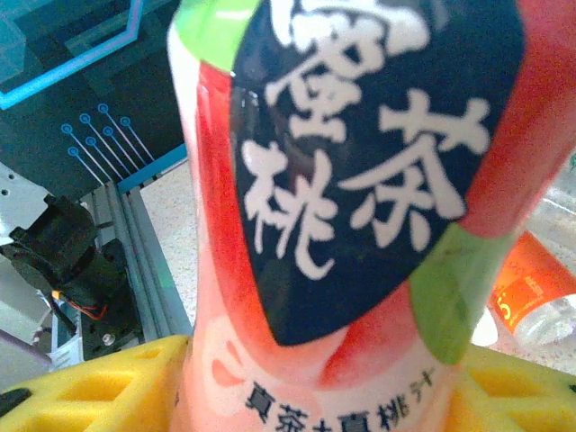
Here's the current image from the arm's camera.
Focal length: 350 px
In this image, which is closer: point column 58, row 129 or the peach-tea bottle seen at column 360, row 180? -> The peach-tea bottle seen at column 360, row 180.
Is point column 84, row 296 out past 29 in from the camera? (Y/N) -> N.
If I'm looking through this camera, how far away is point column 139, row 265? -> 0.503 m.
